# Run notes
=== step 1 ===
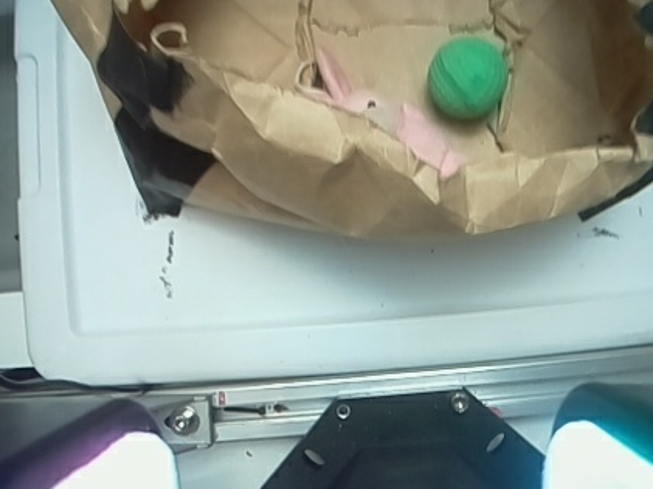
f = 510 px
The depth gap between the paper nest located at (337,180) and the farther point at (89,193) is 4.0 inches.
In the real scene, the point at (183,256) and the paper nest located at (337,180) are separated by 5.2 inches, point to point.
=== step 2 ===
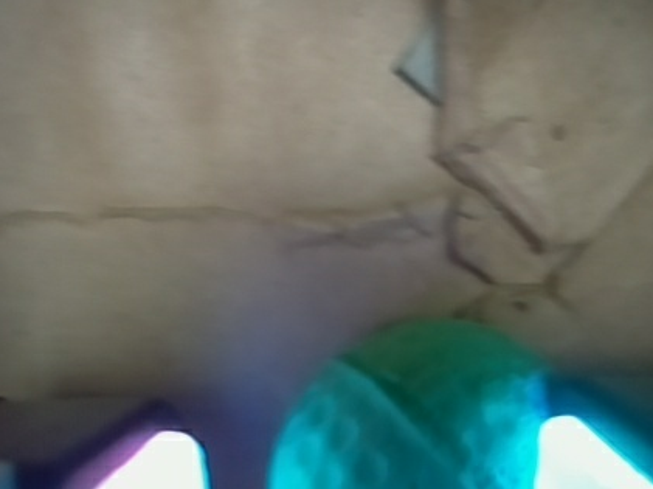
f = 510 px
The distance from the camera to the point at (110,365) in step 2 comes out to 2.9 inches.
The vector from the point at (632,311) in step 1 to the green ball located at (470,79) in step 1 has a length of 5.9 inches.
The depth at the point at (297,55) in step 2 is 2.7 inches.
